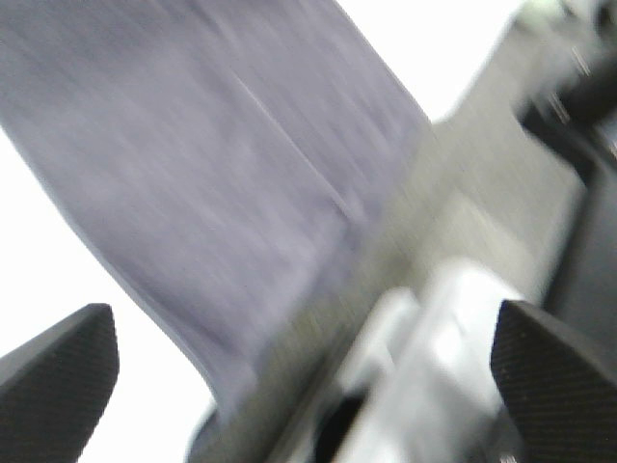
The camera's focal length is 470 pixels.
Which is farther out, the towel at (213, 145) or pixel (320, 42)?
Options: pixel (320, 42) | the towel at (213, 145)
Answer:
pixel (320, 42)
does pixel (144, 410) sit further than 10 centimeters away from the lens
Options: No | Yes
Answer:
Yes
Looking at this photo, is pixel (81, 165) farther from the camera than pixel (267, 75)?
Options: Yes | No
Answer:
No
